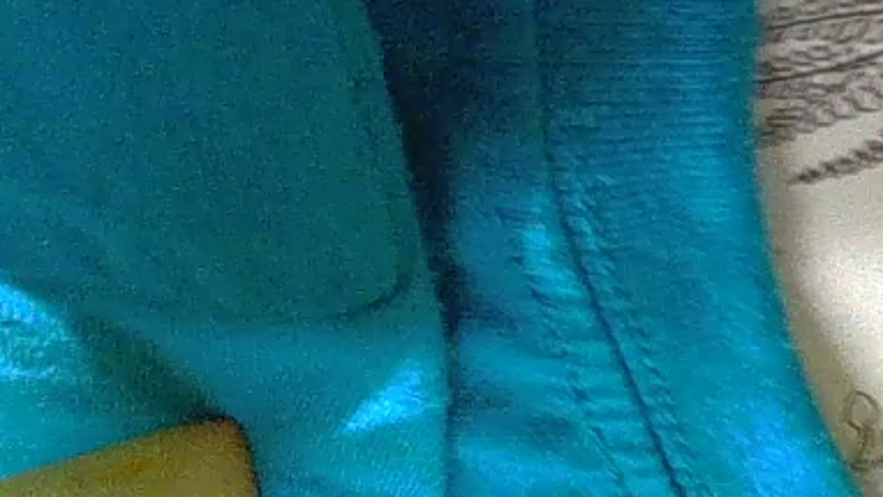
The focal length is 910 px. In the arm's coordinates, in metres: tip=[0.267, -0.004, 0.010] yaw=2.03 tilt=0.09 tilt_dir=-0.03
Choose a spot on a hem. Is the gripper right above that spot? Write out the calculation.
Hem: at (627, 257)
Where the gripper would land: (587, 461)
Offset right in the image ≈ 0.004 m
Offset up in the image ≈ 0.028 m
Image right, in the arm's axes = (cos(yaw), sin(yaw)) = (cos(2.03), sin(2.03)) = (-0.443, 0.896)
Image up, in the arm's axes = (-sin(yaw), cos(yaw)) = (-0.896, -0.443)
Move = offset right × image right + offset up × image up = 0.004 × (-0.443, 0.896) + 0.028 × (-0.896, -0.443) = (-0.027, -0.009) m
Target = tip + move = (0.267, -0.004) + (-0.027, -0.009) = (0.240, -0.013) m
Length of the move = √((-0.027)² + (-0.009)²) = 0.028 m
Lined up (within 0.02 m)? 0.028 ≥ 0.02, so no
